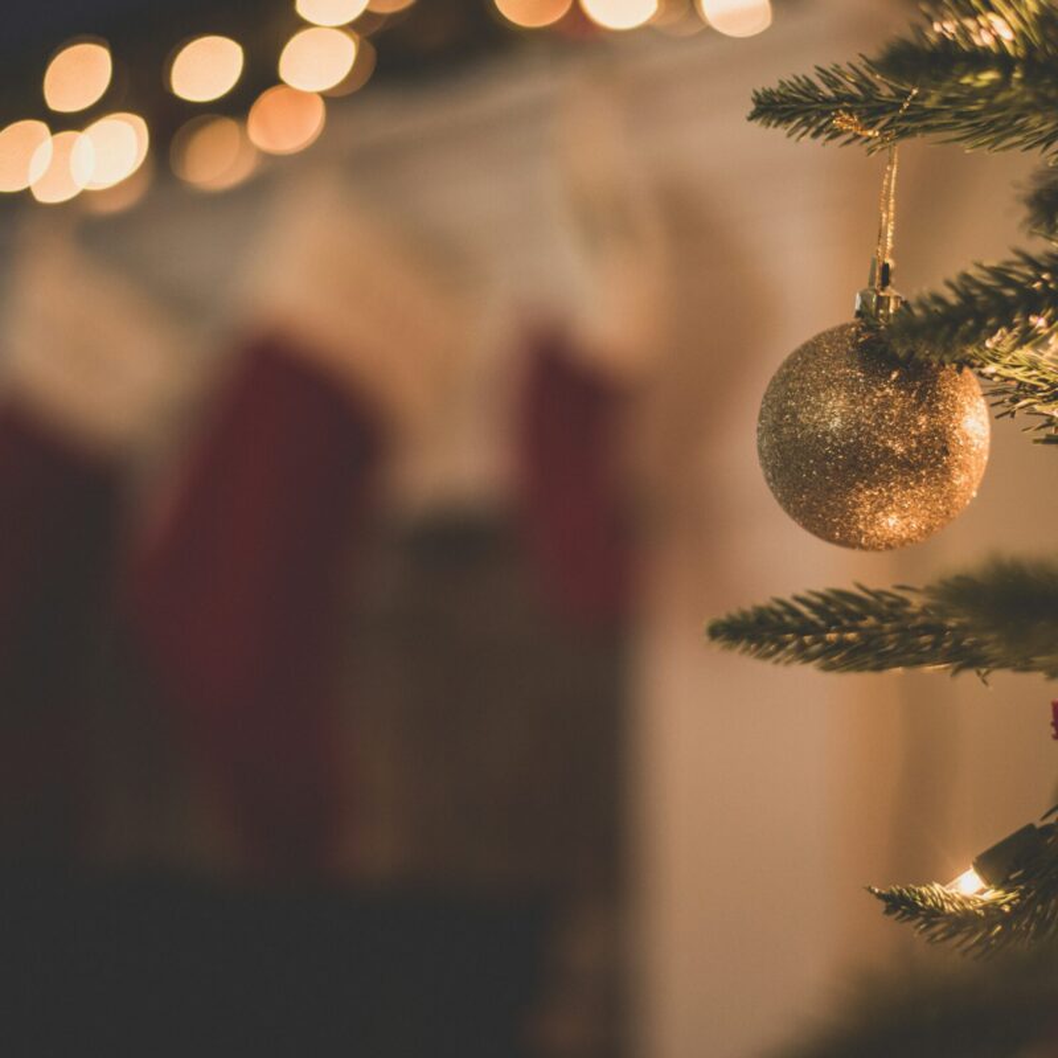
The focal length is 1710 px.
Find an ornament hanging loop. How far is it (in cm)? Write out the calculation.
Location: (882, 261)
Opposite edges: (880, 322), (914, 89)
Size in the image = √((914 - 880)² + (322 - 89)²) = 235 px
True size ≈ 6.3 cm
Distance = focal length · true size / size in the image = 1710 · 6.3 / 235 = 45.8 cm
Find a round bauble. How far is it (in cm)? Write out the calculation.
Location: (870, 439)
Opposite edges: (765, 400), (979, 482)
Size in the image = √((979 - 765)² + (482 - 400)²) = 229 px
True size ≈ 6.0 cm
Distance = focal length · true size / size in the image = 1710 · 6.0 / 229 = 44.8 cm
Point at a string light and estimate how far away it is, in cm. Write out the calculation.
Location: (999, 862)
Opposite edges: (954, 892), (1041, 831)
Size in the image = √((1041 - 954)² + (892 - 831)²) = 106 px
True size ≈ 2.7 cm
Distance = focal length · true size / size in the image = 1710 · 2.7 / 106 = 43.6 cm
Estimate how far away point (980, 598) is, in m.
0.364
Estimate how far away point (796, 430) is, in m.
0.452
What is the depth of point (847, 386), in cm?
44.3
